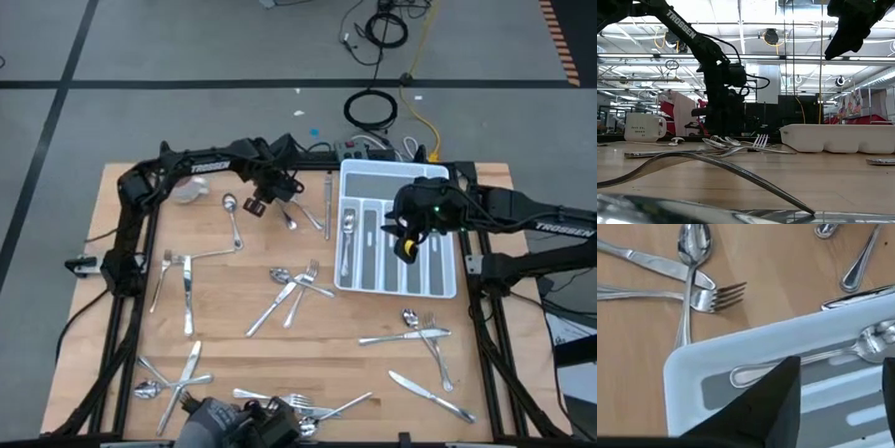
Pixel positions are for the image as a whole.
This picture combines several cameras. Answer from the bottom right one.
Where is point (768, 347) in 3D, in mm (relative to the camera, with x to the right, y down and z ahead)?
(22, 10, 318)

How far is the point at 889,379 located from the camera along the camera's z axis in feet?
0.310

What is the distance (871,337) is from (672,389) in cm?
18.0

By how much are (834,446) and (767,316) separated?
142 millimetres

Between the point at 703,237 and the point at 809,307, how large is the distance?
5.60 inches

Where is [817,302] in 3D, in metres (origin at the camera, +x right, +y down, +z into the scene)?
(0.076, -0.036, 0.347)

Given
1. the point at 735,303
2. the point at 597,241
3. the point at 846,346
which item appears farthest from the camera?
the point at 597,241

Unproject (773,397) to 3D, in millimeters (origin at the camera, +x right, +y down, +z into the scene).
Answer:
(6, 14, 75)

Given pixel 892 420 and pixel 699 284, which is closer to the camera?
pixel 892 420

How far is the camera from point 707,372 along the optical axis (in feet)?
1.069

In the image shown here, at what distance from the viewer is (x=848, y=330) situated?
313 mm

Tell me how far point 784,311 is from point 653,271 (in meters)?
0.154

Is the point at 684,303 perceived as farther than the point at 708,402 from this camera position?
Yes

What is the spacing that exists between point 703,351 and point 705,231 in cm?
15.2

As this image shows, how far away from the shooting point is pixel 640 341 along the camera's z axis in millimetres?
362

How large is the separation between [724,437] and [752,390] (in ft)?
0.067

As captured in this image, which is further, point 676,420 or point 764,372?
point 764,372

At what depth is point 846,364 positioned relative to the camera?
31.1cm

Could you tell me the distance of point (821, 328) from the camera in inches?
12.29

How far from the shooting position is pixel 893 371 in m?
0.090

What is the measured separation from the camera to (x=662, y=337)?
360 mm

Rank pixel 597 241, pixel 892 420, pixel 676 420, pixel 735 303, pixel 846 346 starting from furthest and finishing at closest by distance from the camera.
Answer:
pixel 597 241 → pixel 735 303 → pixel 846 346 → pixel 676 420 → pixel 892 420

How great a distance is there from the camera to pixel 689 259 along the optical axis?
0.382 metres
